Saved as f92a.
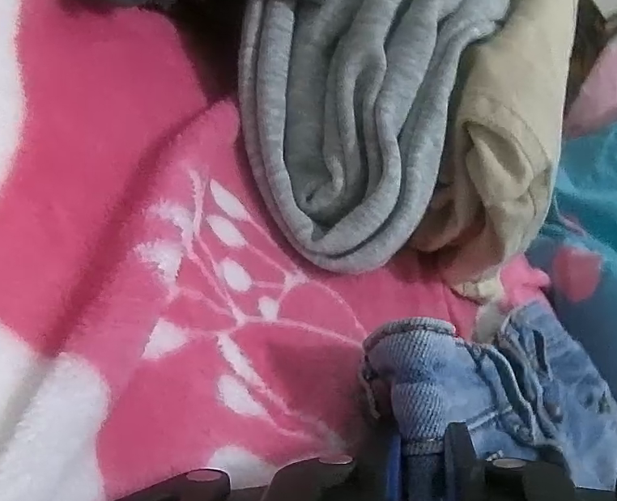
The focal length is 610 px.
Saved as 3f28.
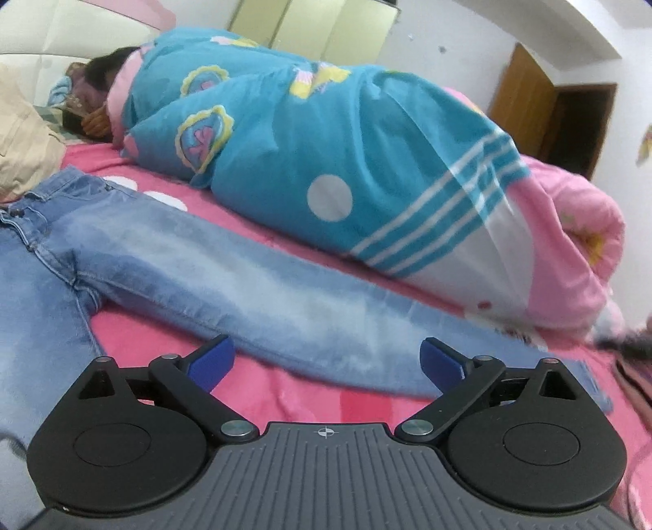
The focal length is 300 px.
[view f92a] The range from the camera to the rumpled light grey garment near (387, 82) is 20 centimeters.
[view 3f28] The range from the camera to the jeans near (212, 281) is 25 centimeters.
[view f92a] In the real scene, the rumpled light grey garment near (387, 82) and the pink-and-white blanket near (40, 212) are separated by 13 centimeters, point to point.
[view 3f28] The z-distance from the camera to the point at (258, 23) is 148 centimeters.
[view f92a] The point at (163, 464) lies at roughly 11 centimeters from the camera.
